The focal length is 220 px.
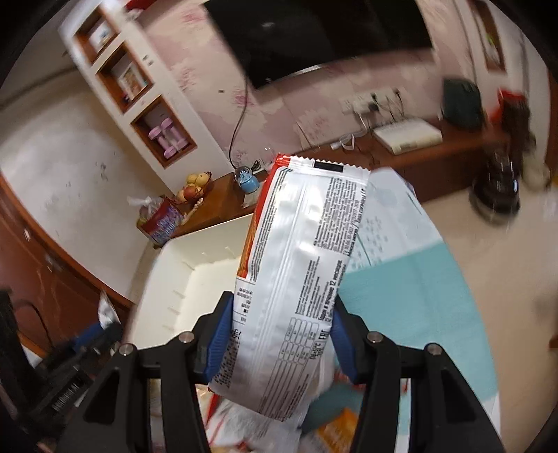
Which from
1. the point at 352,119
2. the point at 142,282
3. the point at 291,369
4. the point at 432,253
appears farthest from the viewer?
the point at 142,282

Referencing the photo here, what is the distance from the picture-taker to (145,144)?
3.267 ft

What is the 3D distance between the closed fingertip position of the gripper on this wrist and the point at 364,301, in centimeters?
16.3

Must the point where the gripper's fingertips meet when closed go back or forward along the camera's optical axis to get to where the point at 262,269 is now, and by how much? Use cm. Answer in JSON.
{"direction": "back", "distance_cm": 2.4}

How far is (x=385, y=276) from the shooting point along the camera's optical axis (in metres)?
0.25

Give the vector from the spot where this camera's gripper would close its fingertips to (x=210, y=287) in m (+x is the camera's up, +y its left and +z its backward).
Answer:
(-0.053, 0.131, -0.252)

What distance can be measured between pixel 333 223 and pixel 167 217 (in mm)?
1038

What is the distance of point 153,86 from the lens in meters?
0.75

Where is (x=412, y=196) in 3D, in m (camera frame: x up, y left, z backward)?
(0.075, -0.226, -0.309)

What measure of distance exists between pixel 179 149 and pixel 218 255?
1029 mm

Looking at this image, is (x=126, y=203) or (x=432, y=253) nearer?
(x=432, y=253)

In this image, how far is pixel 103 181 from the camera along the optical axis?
1.59 m

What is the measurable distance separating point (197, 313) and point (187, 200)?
2.767 ft

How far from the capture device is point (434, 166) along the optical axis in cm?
80.1

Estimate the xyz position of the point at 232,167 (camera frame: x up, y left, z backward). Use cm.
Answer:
(43.9, 28.3, -120.9)

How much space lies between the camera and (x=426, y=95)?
0.84 meters

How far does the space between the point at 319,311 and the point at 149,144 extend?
1.36 meters

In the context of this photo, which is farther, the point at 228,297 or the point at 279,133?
the point at 279,133

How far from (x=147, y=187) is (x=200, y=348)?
2770 mm

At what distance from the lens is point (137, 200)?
0.91 m

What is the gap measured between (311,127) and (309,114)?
0.08m

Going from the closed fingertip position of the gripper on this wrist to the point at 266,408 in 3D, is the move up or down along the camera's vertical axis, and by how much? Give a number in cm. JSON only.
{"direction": "down", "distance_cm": 6.2}

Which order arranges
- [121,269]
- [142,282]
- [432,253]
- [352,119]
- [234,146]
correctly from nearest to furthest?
1. [432,253]
2. [352,119]
3. [234,146]
4. [121,269]
5. [142,282]

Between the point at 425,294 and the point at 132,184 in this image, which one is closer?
the point at 425,294

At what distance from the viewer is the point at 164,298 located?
352 millimetres

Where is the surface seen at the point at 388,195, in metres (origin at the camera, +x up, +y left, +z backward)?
(0.079, -0.190, -0.334)

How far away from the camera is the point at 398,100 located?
906 millimetres
